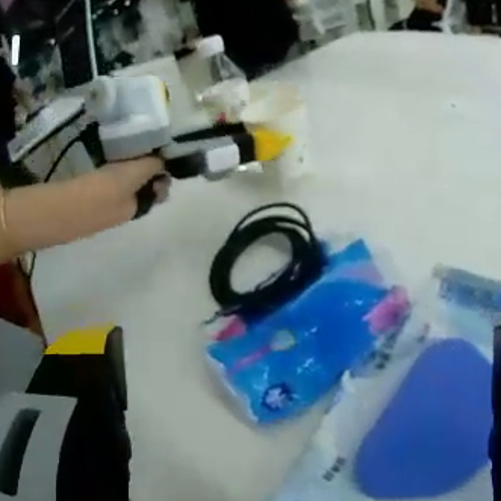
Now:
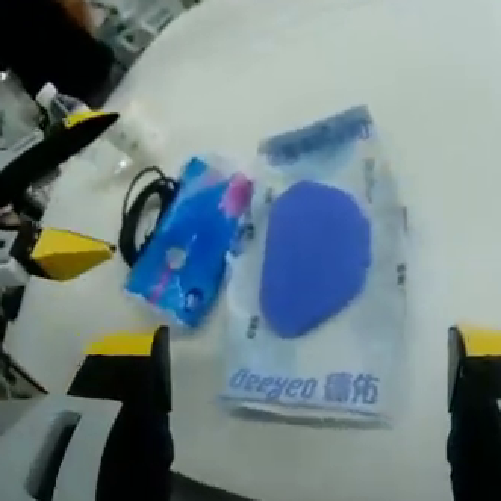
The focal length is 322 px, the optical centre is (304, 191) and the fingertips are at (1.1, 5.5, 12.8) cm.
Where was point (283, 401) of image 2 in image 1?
out of view
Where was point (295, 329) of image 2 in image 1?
[378, 491]
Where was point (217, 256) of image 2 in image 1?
[332, 368]
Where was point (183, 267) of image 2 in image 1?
[284, 352]
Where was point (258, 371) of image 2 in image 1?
out of view
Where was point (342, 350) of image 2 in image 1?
out of view
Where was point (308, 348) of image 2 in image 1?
out of view
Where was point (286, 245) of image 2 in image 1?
[418, 402]
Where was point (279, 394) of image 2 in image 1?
out of view
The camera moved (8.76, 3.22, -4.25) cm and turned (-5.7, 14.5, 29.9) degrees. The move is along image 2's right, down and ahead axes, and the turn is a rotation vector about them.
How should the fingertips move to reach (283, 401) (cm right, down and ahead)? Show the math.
Same point in image 1: out of view, so can't triangulate
Depth by eye ≈ 14.4 cm
Right of the camera ≈ -1.1 cm
Down from the camera ≈ 11.2 cm
Offset = (right, down, depth) − fingertips = (-1.1, 11.2, 14.4) − (1.1, 5.5, 12.8) = (-2.2, 5.7, 1.6) cm
Is that point where the fingertips would close? no
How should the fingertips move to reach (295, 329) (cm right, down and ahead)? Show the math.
Same point in image 1: (378, 491)
Lens distortion: too large to triangulate
Depth by eye ≈ 17.9 cm
Right of the camera ≈ -0.5 cm
Down from the camera ≈ 8.2 cm
Offset = (right, down, depth) − fingertips = (-0.5, 8.2, 17.9) − (1.1, 5.5, 12.8) = (-1.6, 2.7, 5.1) cm
Is that point where the fingertips would close? no
